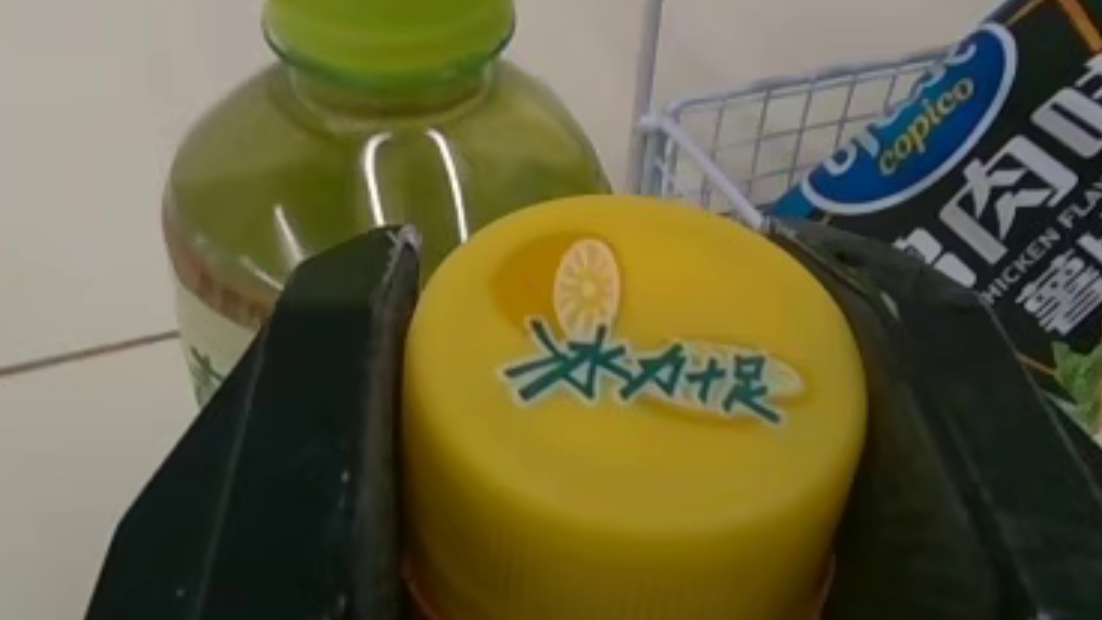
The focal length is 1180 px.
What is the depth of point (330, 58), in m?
0.13
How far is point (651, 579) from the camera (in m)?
0.07
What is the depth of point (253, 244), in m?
0.14
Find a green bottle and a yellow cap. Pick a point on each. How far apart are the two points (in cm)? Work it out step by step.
Green bottle: pixel (384, 115), depth ≈ 13.2 cm
Yellow cap: pixel (639, 399), depth ≈ 7.6 cm
Offset across the image ≈ 3.0 cm
Depth offset = 13.2 - 7.6 = 5.6 cm
Distance = √(offset across the image² + depth offset²) = √(3.0² + 5.6²) = 6.4 cm
